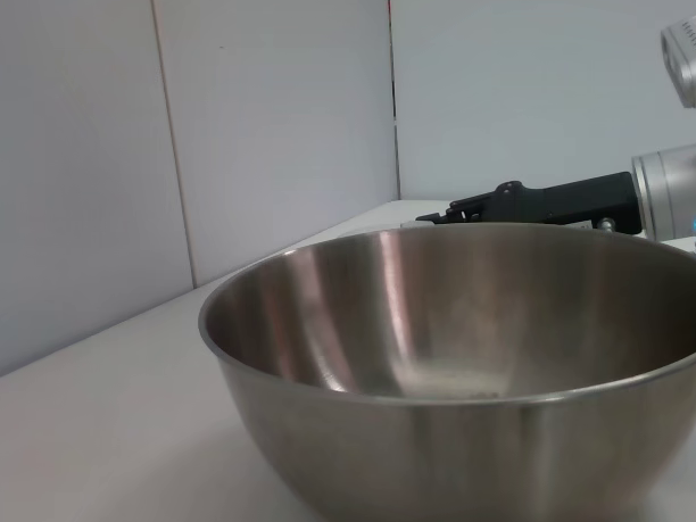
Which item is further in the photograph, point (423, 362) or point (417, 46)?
point (417, 46)

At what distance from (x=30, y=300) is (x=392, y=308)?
0.27m

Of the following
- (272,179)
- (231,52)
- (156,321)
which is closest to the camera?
(156,321)

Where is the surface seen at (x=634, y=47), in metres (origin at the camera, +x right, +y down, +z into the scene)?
(0.299, -0.224, 0.739)

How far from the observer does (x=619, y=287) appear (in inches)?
13.44

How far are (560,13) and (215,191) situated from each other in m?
0.43

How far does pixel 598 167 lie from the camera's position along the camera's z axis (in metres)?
0.79

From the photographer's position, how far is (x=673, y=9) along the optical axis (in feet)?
2.33

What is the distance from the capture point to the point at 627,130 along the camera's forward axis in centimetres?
76.7

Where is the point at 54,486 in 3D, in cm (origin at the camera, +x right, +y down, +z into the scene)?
(-14.4, 11.0, 33.9)

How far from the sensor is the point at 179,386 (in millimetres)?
436

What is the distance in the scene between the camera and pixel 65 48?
49.6cm

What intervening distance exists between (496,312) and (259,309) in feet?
0.44

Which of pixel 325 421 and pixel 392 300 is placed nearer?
pixel 325 421

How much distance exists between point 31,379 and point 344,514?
0.30 m

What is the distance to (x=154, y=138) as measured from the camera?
0.57 meters

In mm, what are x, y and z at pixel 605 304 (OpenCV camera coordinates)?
(127, 21, 347)

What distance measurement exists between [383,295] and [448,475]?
19.1 centimetres

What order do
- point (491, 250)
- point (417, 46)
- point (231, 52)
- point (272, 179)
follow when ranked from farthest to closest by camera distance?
point (417, 46), point (272, 179), point (231, 52), point (491, 250)

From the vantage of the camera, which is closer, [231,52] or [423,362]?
[423,362]

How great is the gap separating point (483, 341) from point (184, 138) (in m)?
0.33

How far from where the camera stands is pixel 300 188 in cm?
74.6

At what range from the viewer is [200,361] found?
471mm
